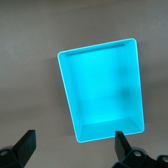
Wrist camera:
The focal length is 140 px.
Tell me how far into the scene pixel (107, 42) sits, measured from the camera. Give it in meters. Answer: Roughly 0.438 m.
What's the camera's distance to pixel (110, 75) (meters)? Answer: Roughly 0.465 m.
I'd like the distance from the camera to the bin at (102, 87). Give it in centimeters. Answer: Roughly 47.6 cm.
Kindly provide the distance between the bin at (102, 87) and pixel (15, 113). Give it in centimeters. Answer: Roughly 32.9 cm.
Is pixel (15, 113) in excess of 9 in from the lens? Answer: Yes.
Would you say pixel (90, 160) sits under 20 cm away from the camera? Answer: No.
